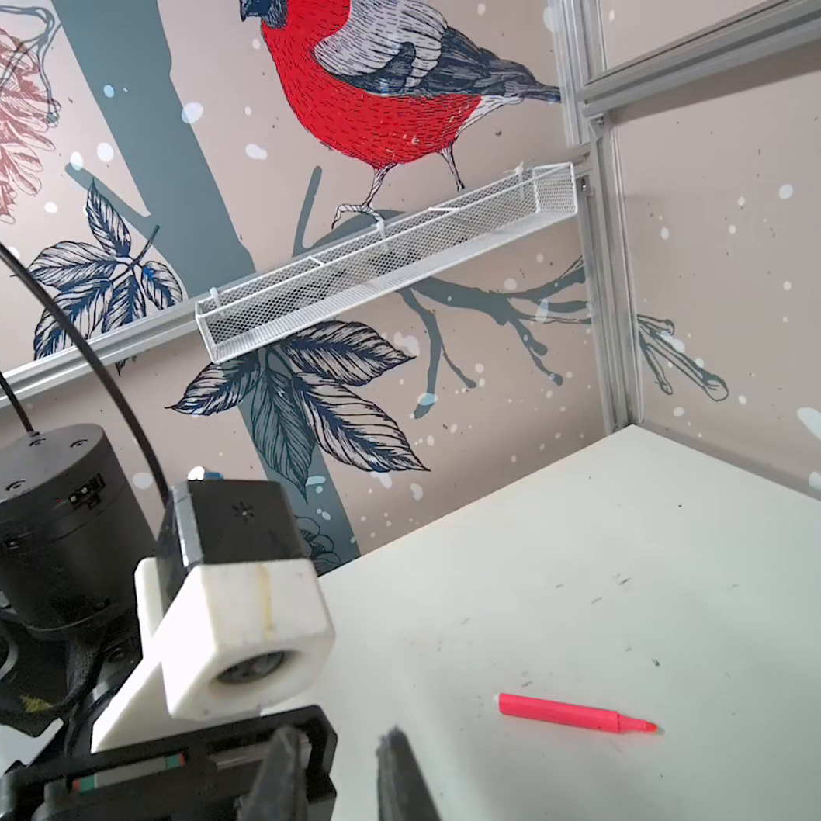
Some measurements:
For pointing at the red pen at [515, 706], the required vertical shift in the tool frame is down.
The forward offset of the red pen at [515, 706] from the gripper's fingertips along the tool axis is 25 centimetres.
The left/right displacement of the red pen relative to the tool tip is 15 centimetres to the right.
